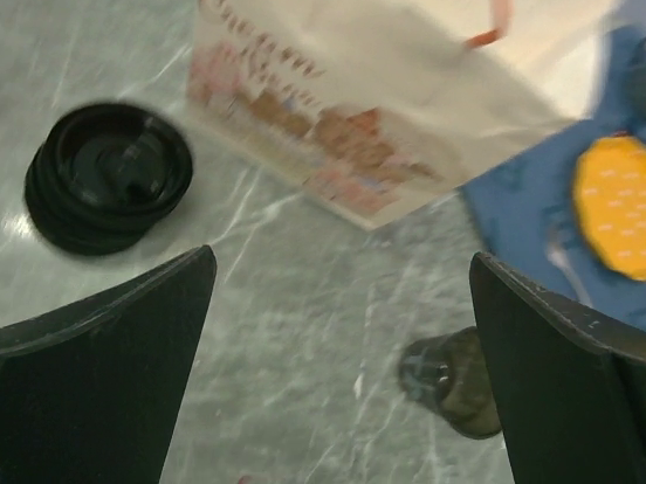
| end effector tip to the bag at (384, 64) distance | 132 mm |
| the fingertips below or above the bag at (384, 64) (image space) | below |
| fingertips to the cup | 255 mm |
